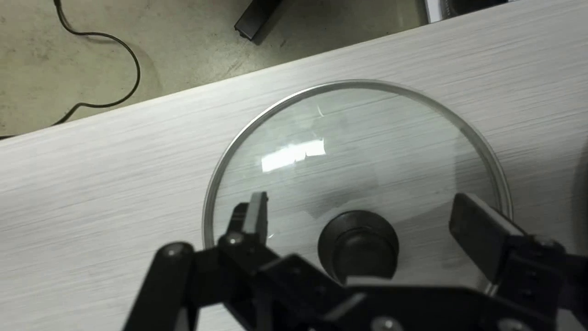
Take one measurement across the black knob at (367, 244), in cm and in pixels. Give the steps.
Actual size ≈ 5.9 cm
Endpoints: (317, 249), (398, 242)
Size in the image = sqrt((398 - 317)^2 + (249 - 242)^2) = 81 px
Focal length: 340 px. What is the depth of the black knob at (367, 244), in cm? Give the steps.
Depth = focal length * actual size / size in the image = 340 * 5.9 / 81 = 24.8 cm
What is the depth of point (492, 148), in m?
0.266
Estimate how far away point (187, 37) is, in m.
1.119
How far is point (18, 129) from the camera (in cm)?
121.7
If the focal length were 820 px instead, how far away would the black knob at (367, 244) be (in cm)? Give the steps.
Depth = focal length * actual size / size in the image = 820 * 5.9 / 81 = 59.7 cm
